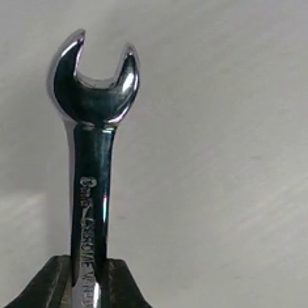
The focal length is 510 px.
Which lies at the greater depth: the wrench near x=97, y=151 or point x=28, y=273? point x=28, y=273
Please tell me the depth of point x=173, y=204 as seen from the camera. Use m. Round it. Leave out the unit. 0.18
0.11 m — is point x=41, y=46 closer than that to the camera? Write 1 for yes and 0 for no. 0
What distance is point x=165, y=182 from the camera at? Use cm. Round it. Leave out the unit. 17
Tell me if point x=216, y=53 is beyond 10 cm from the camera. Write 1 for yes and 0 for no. 1
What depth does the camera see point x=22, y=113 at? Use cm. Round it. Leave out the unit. 15
